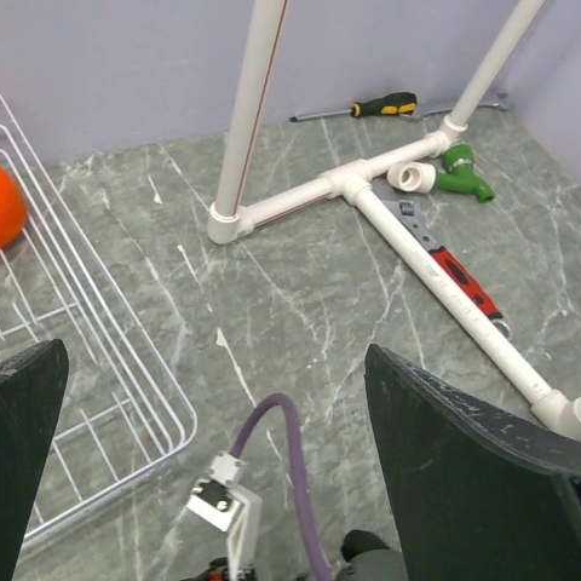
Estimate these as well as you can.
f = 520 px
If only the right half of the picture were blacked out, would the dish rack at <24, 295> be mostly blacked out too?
no
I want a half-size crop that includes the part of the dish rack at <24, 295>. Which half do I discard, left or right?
right
